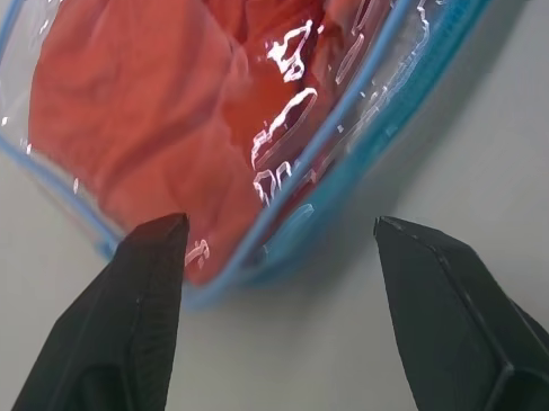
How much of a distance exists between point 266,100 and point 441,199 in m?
0.060

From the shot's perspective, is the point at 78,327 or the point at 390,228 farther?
the point at 390,228

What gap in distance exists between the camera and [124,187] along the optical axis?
16.4 centimetres

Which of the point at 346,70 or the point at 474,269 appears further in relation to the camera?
the point at 346,70

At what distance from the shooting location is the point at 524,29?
0.400ft

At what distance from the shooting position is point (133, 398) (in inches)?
2.42

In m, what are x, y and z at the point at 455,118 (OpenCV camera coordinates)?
(0.052, -0.025, 0.129)

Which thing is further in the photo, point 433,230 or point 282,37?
point 282,37

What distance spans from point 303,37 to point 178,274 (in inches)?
3.22

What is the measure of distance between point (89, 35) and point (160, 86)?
0.147ft

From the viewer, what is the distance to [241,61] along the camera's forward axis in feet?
0.485

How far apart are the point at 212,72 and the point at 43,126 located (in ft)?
0.280

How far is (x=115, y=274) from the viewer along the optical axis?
0.070 m

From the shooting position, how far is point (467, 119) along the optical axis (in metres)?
0.127

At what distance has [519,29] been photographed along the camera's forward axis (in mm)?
123

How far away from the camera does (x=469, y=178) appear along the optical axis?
0.127 m

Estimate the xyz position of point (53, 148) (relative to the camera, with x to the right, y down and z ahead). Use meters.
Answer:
(-0.093, -0.024, 0.181)

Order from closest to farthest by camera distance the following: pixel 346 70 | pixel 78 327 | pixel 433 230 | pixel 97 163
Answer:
pixel 78 327
pixel 433 230
pixel 346 70
pixel 97 163

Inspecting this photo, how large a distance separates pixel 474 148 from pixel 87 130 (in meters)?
0.137

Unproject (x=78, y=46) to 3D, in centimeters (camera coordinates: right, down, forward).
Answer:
(-8.0, -6.5, 17.7)

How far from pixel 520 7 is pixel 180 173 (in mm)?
112

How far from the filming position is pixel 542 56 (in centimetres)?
12.1

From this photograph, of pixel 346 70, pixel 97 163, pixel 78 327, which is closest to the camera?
pixel 78 327
